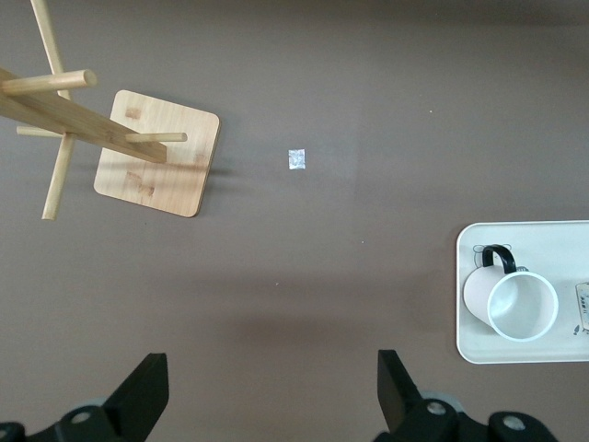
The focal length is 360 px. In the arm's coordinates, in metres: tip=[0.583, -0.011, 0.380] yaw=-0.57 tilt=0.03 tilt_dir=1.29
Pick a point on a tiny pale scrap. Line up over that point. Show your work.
Tiny pale scrap: at (296, 160)
Spot straight below the gripper: (293, 250)
Gap right in the image ≈ 0.007 m
Gap up in the image ≈ 0.137 m
Image right, in the arm's axes = (cos(yaw), sin(yaw)) = (cos(-0.57), sin(-0.57)) = (0.842, -0.540)
Image up, in the arm's axes = (-sin(yaw), cos(yaw)) = (0.540, 0.842)
Move = gap right · image right + gap up · image up = 0.007 · (0.842, -0.540) + 0.137 · (0.540, 0.842) = (0.080, 0.112) m
Target = tip + move = (0.583, -0.011) + (0.080, 0.112) = (0.663, 0.101) m
Length of the move = √(0.080² + 0.112²) = 0.138 m
Already lined up (within 0.02 m)? 0.138 ≥ 0.02, so no
